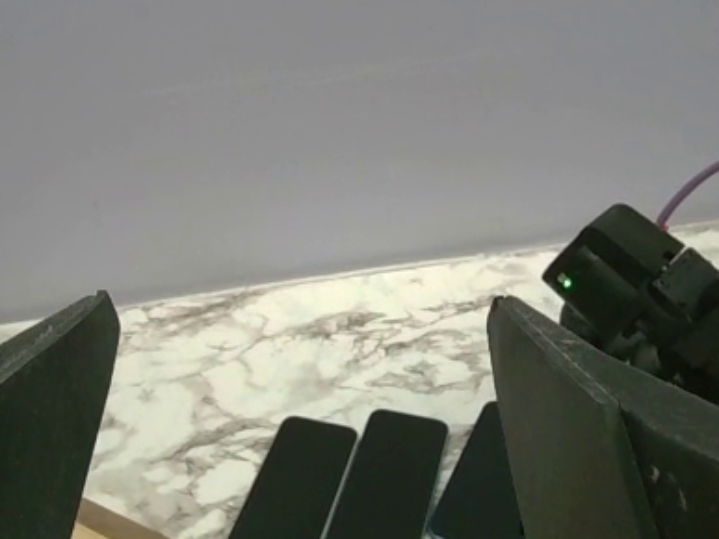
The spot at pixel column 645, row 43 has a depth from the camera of 74 cm.
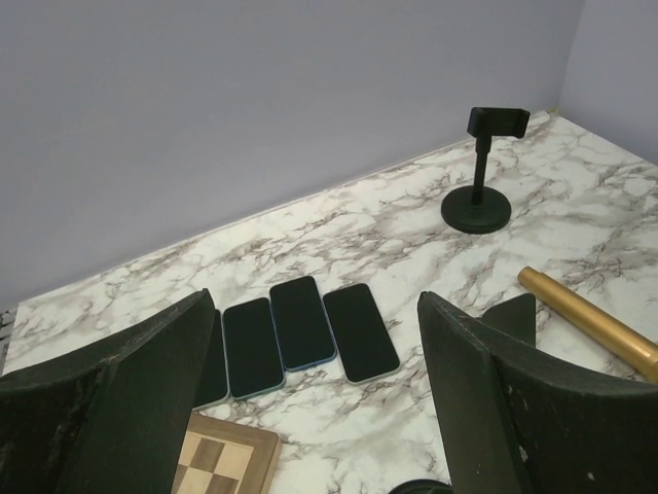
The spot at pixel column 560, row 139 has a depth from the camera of 79 cm.
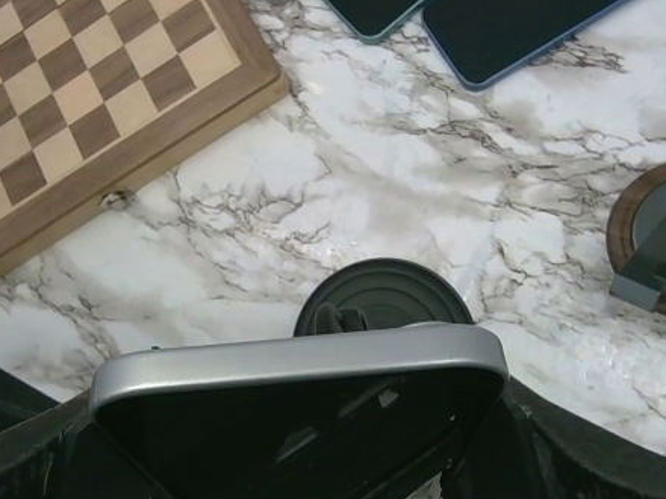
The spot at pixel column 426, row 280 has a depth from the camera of 35 cm.
